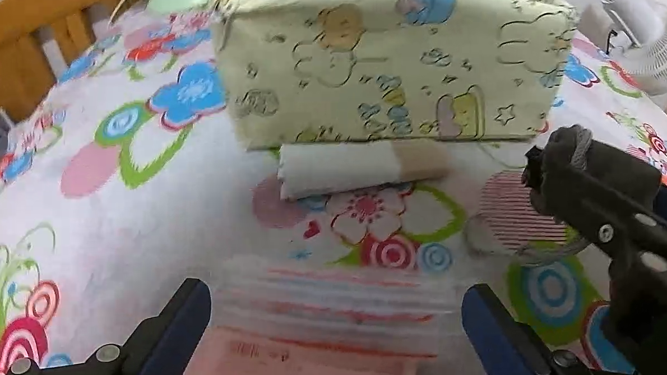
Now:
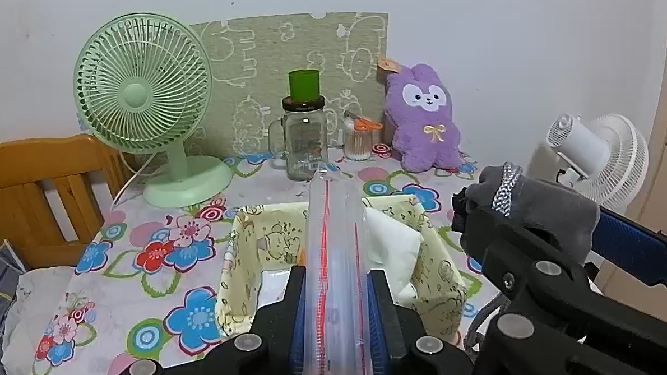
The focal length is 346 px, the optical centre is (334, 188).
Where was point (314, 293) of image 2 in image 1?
moved
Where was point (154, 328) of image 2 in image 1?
[134, 110]
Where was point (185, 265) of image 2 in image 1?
[186, 46]
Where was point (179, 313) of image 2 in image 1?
[169, 89]
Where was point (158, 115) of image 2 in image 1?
out of view
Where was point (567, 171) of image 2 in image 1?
[619, 34]
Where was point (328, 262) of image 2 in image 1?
moved
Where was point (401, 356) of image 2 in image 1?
on the gripper
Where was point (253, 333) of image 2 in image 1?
on the gripper
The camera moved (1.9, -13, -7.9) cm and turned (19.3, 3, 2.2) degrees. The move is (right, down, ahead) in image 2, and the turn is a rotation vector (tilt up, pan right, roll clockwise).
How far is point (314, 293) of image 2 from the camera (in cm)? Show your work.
In image 1: it moved, so can't triangulate
Depth ≈ 10.4 cm
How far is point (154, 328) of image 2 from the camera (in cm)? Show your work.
In image 1: (134, 110)
Lens distortion: too large to triangulate
Depth ≈ 32.6 cm
